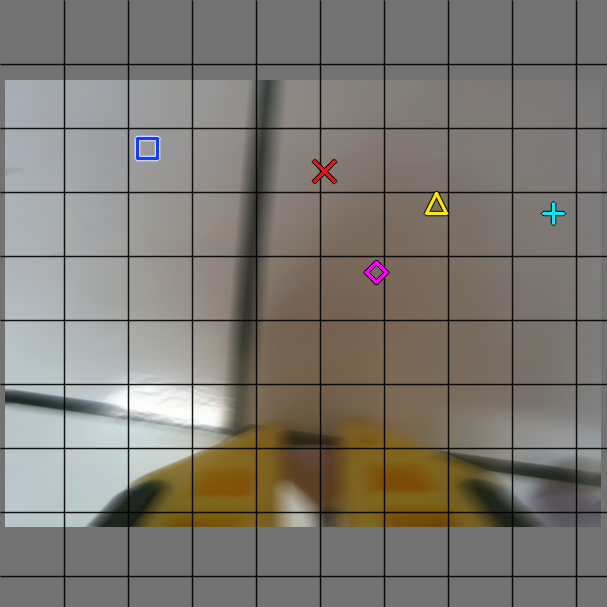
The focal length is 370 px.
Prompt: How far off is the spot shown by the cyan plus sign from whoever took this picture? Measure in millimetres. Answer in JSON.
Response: {"value_mm": 76}

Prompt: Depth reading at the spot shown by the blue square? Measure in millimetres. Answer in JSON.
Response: {"value_mm": 77}

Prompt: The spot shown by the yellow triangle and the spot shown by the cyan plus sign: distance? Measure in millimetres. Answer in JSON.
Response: {"value_mm": 25}

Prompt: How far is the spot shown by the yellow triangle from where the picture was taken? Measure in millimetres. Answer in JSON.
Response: {"value_mm": 77}

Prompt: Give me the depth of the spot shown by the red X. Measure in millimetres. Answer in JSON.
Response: {"value_mm": 77}

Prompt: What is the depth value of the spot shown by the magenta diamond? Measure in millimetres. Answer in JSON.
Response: {"value_mm": 82}

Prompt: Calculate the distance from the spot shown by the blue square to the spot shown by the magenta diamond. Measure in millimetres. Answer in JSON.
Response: {"value_mm": 56}

